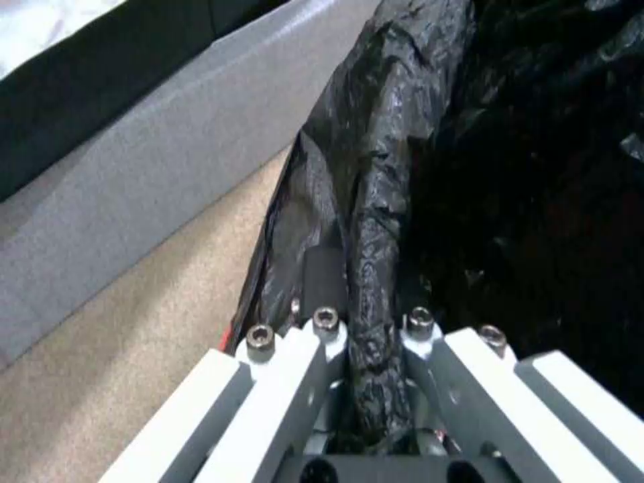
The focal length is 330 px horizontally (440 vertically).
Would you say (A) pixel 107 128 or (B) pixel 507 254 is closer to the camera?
(B) pixel 507 254

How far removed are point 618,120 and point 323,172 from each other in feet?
0.503

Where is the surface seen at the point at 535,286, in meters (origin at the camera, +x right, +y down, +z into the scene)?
(0.141, 0.023, 0.216)

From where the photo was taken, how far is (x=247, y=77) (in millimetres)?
493

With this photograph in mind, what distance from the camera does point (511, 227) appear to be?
0.212 metres

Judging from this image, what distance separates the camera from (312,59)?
1.932 feet

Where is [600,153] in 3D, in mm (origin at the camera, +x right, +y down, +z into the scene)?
(149, -35, 175)

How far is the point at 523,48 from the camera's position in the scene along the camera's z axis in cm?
16.4

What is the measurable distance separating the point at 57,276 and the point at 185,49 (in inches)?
10.49

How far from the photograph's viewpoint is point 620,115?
164mm

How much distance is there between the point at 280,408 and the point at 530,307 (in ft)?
0.690

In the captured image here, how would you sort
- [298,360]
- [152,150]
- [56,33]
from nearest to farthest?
[298,360] < [56,33] < [152,150]

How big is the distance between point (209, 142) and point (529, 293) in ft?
1.423

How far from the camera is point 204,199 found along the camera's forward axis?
1.756 feet

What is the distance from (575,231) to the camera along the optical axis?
0.194m

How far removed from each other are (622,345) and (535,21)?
15.0 cm

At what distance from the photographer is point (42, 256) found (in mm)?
378

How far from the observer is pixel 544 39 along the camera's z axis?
0.160 metres

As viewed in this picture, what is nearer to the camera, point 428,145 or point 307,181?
point 428,145

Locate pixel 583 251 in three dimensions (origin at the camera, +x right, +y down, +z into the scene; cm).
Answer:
(15.6, 0.5, 19.5)

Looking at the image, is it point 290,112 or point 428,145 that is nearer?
point 428,145

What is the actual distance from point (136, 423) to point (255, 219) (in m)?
0.272

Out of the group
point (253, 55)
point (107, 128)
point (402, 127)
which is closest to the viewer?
point (402, 127)
